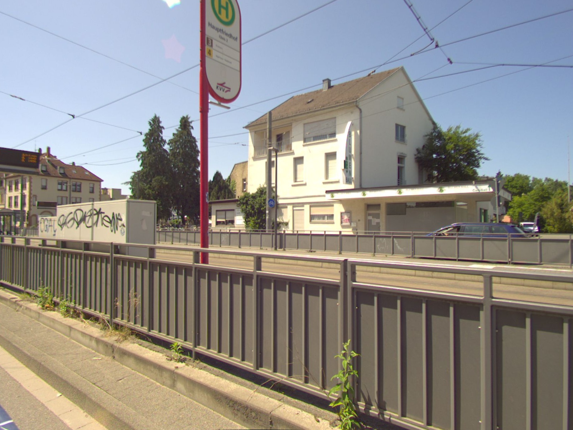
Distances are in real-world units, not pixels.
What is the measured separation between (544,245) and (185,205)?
44.1 m

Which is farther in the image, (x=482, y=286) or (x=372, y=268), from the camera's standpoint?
(x=372, y=268)

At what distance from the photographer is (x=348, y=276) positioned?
1061 centimetres

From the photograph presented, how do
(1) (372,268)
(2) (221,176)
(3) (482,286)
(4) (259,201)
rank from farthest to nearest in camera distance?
(2) (221,176) > (4) (259,201) > (1) (372,268) > (3) (482,286)

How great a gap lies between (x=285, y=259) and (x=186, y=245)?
9.96 metres

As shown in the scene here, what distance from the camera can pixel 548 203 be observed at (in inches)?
2381

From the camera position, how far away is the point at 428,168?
107 ft

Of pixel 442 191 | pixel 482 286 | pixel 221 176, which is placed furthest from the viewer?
pixel 221 176

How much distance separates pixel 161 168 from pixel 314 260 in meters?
39.5

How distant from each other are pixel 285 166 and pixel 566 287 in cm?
2326

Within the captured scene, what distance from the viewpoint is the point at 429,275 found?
10007 millimetres

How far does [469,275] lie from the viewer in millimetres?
9504

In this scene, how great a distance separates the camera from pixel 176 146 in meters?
50.9

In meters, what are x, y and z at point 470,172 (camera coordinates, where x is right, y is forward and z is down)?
(14.42, 29.38, -3.27)

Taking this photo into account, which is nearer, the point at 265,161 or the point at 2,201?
the point at 265,161

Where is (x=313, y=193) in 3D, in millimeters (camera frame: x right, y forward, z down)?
(2067, 28407, -1628)

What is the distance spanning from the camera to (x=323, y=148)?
2796 centimetres

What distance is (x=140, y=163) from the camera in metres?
46.8

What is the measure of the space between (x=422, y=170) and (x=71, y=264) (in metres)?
31.6

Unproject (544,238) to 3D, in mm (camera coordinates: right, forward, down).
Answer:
(8529, 12527, 750)

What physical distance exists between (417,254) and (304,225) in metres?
16.2

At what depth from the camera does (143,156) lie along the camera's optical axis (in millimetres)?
46735

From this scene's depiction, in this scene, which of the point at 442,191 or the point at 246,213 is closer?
the point at 442,191
